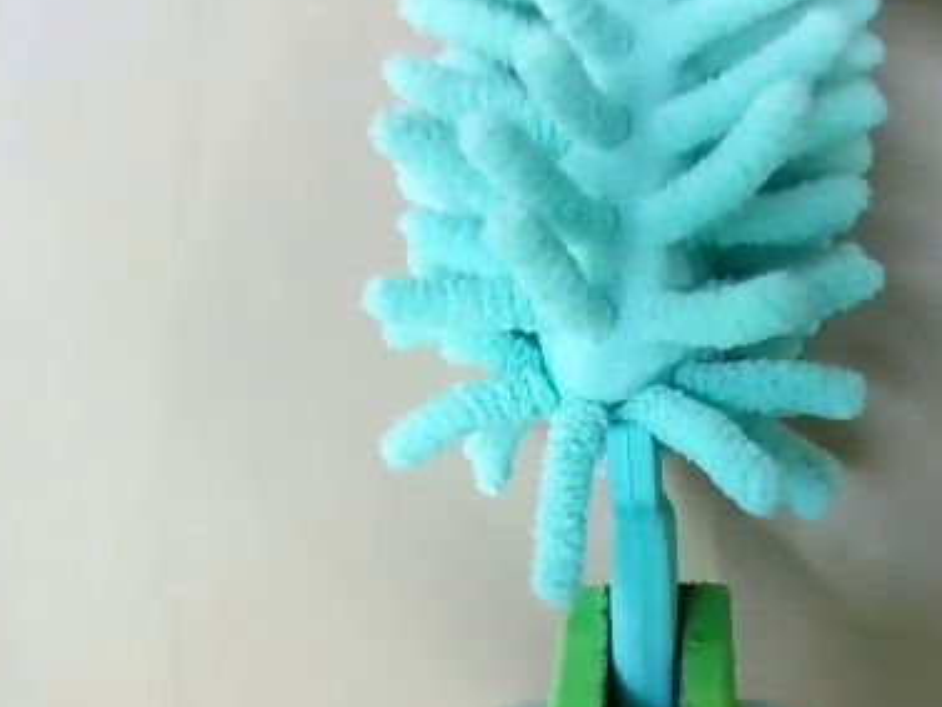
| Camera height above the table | 7.1 inches. |
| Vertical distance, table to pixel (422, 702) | 0.0 inches. |
